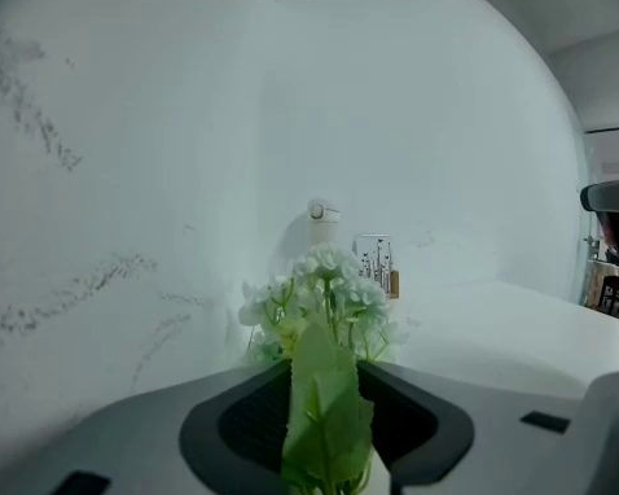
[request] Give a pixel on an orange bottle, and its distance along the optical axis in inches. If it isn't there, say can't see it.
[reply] can't see it
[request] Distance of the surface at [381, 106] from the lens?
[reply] ~16.4 inches
